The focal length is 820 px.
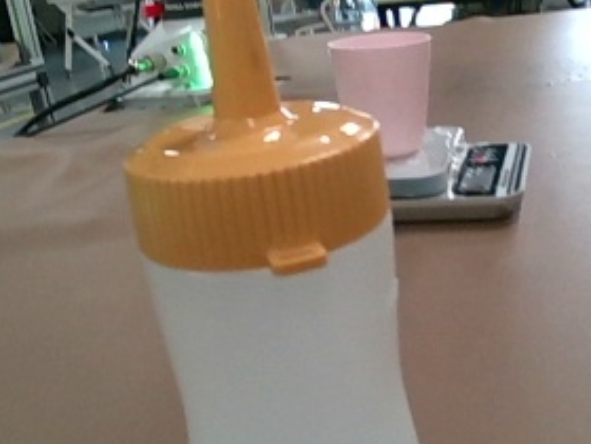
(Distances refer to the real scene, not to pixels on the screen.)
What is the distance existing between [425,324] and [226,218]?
30.7 cm

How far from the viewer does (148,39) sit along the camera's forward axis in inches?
47.11

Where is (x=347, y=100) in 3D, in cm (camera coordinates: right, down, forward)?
(3.9, -8.8, 59.4)

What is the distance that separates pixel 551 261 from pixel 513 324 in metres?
0.085

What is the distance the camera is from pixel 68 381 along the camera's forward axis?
42.5 centimetres

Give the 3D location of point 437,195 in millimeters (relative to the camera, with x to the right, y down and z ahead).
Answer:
(99, -18, 559)

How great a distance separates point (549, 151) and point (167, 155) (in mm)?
615

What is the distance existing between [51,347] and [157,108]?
29.46 inches

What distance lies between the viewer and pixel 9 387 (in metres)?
0.428

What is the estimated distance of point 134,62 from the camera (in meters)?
1.199

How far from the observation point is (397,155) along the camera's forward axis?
0.600m

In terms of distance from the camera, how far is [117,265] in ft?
1.895

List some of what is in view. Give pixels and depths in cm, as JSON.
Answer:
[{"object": "bottle", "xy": [292, 419], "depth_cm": 14.8}]

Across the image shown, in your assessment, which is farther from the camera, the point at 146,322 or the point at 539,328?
the point at 146,322

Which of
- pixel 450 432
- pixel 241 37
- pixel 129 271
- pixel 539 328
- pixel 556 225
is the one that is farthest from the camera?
pixel 129 271

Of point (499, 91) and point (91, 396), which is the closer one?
point (91, 396)

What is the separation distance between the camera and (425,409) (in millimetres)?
348

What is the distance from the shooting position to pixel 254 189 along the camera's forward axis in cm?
12.9
